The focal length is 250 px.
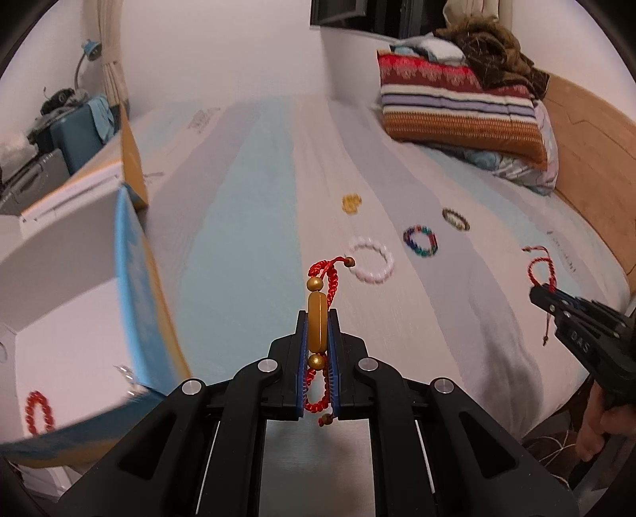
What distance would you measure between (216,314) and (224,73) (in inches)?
46.64

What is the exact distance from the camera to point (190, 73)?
31.81 inches

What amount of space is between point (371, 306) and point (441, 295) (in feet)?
0.336

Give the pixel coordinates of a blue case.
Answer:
(83, 131)

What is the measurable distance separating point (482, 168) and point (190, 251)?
0.979 meters

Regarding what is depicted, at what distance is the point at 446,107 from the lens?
2.124 feet

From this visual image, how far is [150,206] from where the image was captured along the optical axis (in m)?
0.388

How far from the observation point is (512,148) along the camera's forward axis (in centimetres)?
59.4

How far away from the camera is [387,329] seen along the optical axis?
0.815 ft

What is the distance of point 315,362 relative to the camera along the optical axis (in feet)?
0.341

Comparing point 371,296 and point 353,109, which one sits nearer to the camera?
point 371,296

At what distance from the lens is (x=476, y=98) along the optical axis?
595 millimetres

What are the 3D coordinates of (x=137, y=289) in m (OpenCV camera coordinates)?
(-0.134, 0.021, 0.147)

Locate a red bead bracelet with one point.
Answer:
(38, 412)

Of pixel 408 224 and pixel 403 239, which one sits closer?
pixel 403 239

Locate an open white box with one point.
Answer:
[59, 313]

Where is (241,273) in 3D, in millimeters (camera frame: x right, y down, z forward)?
(-90, 14, 287)

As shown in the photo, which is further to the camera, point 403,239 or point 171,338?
point 403,239

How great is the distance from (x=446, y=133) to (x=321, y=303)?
0.872 metres

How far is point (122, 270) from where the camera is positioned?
130 mm
